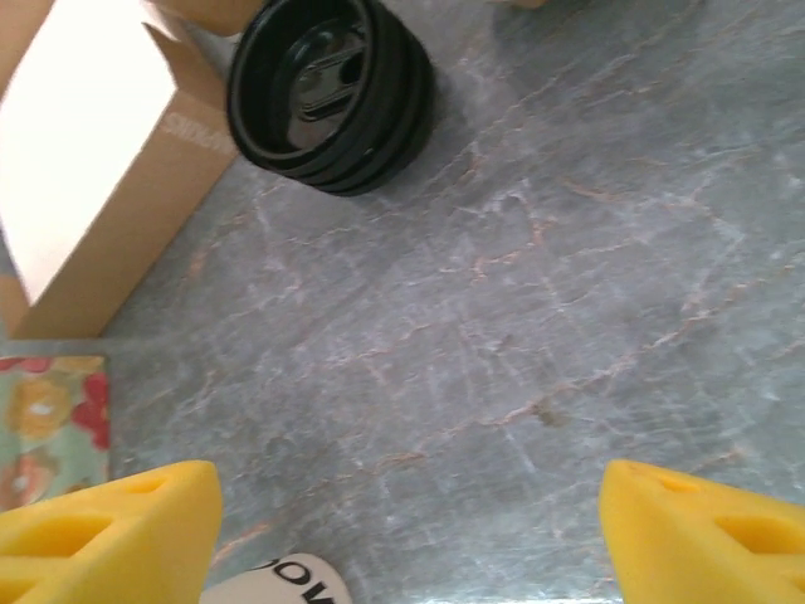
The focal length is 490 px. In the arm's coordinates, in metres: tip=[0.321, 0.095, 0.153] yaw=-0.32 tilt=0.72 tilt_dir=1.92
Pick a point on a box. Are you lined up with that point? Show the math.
Box: at (88, 165)
Where the gripper would land if lowered straight down: (559, 403)
Offset right in the picture ≈ -0.300 m
Offset up in the picture ≈ 0.145 m
Picture right, in the arm's axes = (cos(yaw), sin(yaw)) = (cos(-0.32), sin(-0.32)) = (0.949, -0.315)
Picture up, in the arm's axes = (-sin(yaw), cos(yaw)) = (0.315, 0.949)
Move = offset right · picture right + offset up · picture up = -0.300 · (0.949, -0.315) + 0.145 · (0.315, 0.949) = (-0.239, 0.232) m
Goal = tip + move = (0.321, 0.095) + (-0.239, 0.232) = (0.082, 0.327) m
Distance to move = √((-0.239)² + 0.232²) = 0.333 m
Lined up (within 0.02 m)? 0.333 ≥ 0.02, so no
